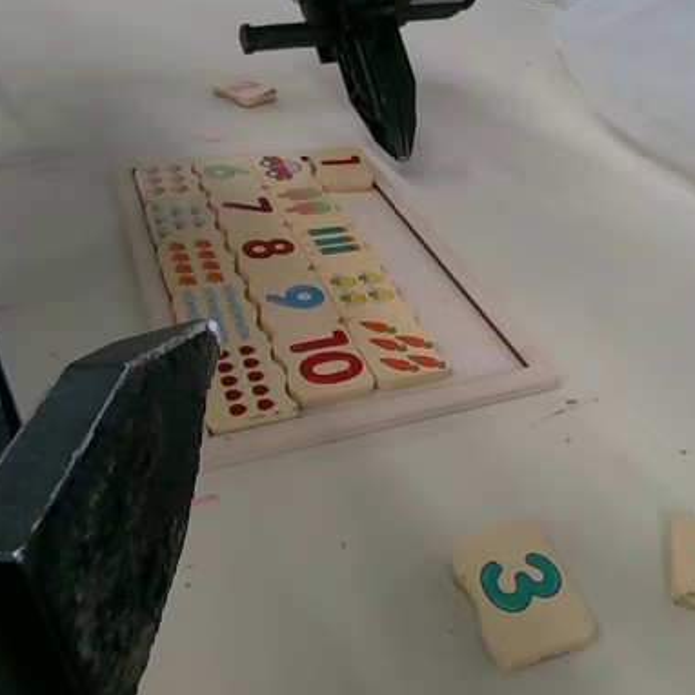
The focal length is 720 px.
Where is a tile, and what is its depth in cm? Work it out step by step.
Pixel: (533, 615)
Edges: (491, 528), (551, 655)
Apparent span = √((551 − 491)² + (655 − 528)²) = 140 px
Physical span ≈ 3.6 cm
Distance from the camera = focal length × physical span / apparent span = 720 × 3.6 / 140 = 18.5 cm
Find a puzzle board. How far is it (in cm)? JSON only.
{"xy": [421, 293], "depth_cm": 29.1}
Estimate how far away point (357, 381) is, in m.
0.238
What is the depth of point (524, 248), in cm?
33.3
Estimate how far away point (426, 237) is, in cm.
32.9
